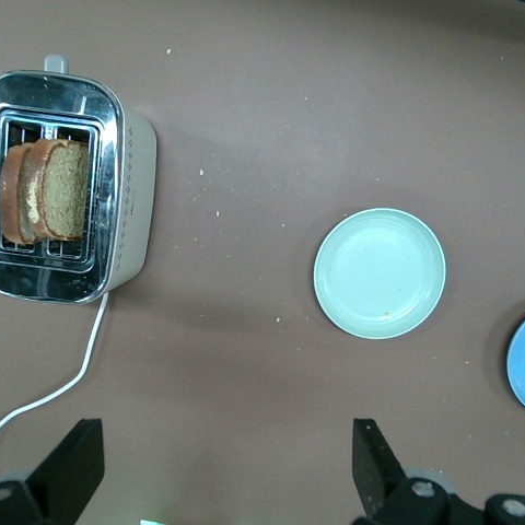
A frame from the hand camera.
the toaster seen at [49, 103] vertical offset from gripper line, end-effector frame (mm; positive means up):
209
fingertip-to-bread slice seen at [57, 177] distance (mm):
363
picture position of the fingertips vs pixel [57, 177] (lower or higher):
lower
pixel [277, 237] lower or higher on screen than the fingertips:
higher
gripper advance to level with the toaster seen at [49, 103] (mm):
294
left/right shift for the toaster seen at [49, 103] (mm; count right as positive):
-206
